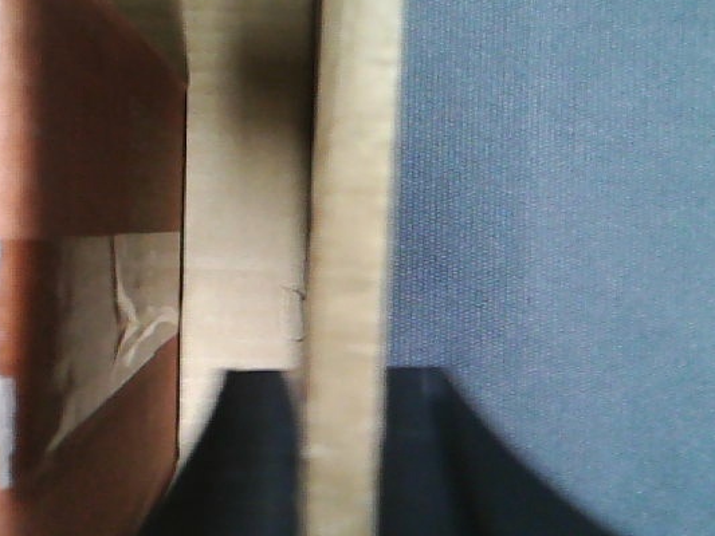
The actual distance between the spot at pixel (274, 27) and the tan cardboard wall @ (353, 205) is close to 20 centimetres.
The z-distance from the camera to the tan cardboard wall @ (353, 205) is 7 centimetres.
Along the camera's viewing axis, the spot at pixel (478, 95) is 26 centimetres out.
From the spot at pixel (125, 32) to the spot at pixel (671, 26) it is 21 centimetres.
The range from the camera to the spot at pixel (399, 450) is 9 centimetres.
The depth at the spot at pixel (274, 27) is 24 centimetres.
From the lens, the spot at pixel (125, 32) is about 14 centimetres away.
